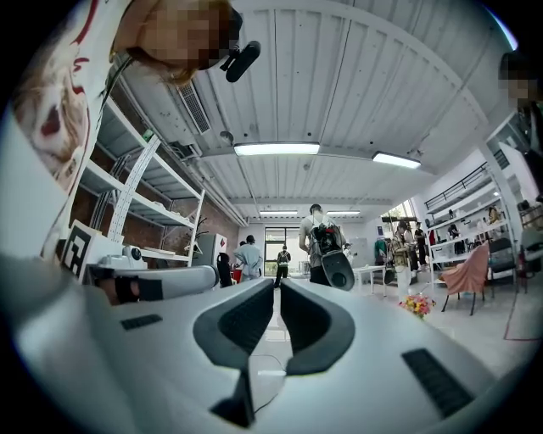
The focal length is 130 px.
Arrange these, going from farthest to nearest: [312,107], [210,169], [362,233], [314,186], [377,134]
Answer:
1. [362,233]
2. [314,186]
3. [210,169]
4. [377,134]
5. [312,107]

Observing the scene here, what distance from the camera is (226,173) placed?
9.373ft

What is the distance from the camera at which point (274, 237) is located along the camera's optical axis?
17.512 feet

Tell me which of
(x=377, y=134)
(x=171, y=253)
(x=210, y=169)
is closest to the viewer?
(x=171, y=253)

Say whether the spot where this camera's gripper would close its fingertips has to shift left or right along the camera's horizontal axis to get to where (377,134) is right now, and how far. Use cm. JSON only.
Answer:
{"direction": "right", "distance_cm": 177.4}

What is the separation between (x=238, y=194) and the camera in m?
3.825

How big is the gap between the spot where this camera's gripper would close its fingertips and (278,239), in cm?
530.1

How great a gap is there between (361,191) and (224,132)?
389.7 centimetres

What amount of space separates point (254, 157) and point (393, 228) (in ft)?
22.385

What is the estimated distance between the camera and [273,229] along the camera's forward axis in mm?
5429

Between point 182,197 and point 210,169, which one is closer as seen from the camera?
point 182,197

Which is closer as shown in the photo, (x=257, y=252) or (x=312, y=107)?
(x=312, y=107)

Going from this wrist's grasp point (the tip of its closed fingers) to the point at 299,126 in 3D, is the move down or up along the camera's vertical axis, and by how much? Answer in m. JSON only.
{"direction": "up", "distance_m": 1.446}

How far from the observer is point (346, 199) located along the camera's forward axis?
389.7 cm

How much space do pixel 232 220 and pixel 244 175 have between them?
244.3 cm

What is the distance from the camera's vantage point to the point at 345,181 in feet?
9.994

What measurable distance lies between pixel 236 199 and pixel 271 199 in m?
1.148

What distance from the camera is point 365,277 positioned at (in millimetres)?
4300

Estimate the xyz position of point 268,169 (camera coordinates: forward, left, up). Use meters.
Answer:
(2.736, 0.136, 1.031)

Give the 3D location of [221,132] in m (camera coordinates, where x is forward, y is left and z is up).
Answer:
(1.469, 0.707, 1.113)

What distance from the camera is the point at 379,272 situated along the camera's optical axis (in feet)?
13.719

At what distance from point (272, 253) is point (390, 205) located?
16.458 feet

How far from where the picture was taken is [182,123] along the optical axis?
4.186 feet

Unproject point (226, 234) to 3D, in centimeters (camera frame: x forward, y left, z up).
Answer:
(425.8, 165.3, -65.2)

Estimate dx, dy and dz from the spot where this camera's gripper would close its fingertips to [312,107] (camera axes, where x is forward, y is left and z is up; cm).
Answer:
(132.4, -53.5, 156.5)

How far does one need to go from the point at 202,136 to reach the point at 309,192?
298.1 cm

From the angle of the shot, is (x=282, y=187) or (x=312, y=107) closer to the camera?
(x=312, y=107)
